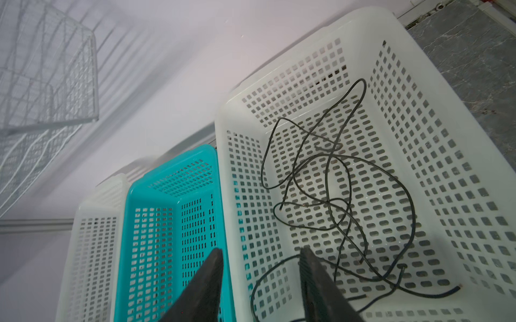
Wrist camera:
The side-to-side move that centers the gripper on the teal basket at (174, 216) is eight inches left.
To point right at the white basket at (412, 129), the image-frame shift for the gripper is up.
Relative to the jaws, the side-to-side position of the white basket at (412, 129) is seven inches right.
